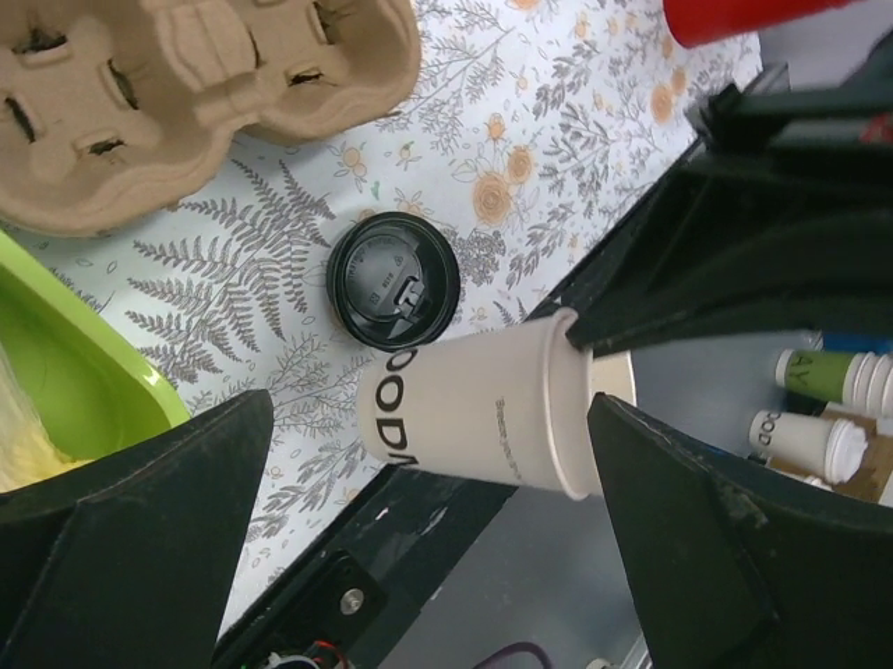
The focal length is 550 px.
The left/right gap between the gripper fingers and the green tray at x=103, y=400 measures 170 mm left.
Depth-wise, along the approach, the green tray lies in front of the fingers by 72 mm.
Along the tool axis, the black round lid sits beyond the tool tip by 189 mm.
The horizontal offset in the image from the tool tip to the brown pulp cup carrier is 143 mm left.
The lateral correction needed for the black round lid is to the left.
